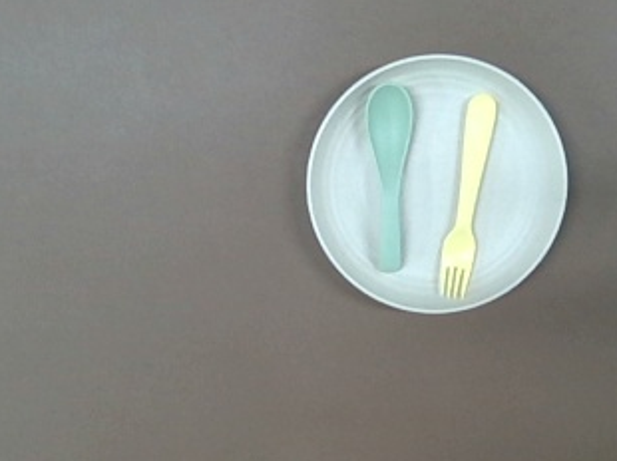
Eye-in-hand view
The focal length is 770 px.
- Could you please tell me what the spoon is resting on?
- A round plate
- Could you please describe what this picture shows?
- A green spoon and a pale-yellow fork lie side by side on a round, off-white plate on a plain brownish-grey surface.
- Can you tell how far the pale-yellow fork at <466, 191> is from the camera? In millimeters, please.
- about 603 mm
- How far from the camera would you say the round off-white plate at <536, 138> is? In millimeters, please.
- about 594 mm
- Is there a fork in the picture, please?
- Yes, there is.
